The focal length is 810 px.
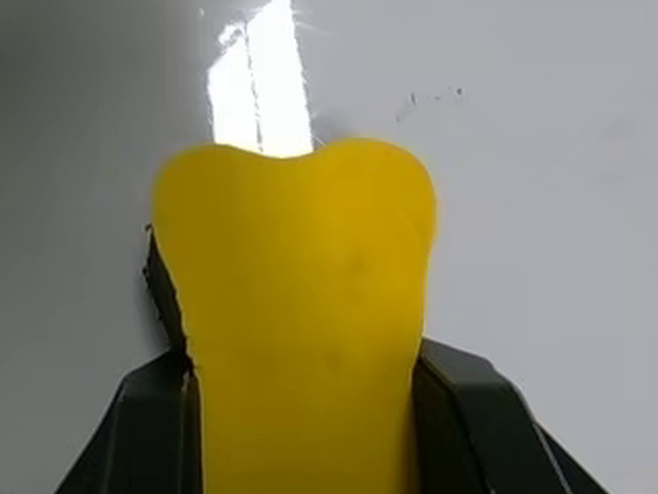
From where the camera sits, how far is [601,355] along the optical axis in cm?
12.5

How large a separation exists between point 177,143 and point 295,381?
1.86 inches

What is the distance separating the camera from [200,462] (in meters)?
0.079

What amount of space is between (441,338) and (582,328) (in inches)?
0.85

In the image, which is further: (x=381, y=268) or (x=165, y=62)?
(x=165, y=62)

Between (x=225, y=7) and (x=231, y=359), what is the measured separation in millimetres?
61

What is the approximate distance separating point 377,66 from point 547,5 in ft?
0.095

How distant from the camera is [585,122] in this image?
0.428 feet

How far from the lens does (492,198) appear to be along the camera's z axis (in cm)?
12.5

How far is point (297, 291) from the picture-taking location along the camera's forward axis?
0.289ft

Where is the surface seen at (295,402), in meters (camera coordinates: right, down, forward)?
(-0.004, 0.016, 0.084)

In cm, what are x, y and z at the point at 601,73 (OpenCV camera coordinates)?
(4.1, -2.6, 13.2)

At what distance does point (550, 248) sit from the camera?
12.6 centimetres

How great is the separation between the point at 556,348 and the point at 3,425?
0.263ft

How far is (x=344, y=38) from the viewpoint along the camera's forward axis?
125 mm

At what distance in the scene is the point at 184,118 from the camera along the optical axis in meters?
0.118

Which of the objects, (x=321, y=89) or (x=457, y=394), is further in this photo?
(x=321, y=89)

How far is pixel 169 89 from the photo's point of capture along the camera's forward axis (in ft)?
0.388

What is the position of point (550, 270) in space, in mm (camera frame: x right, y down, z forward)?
(32, 4, 125)

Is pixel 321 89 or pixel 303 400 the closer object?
pixel 303 400

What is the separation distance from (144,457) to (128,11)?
0.242 feet
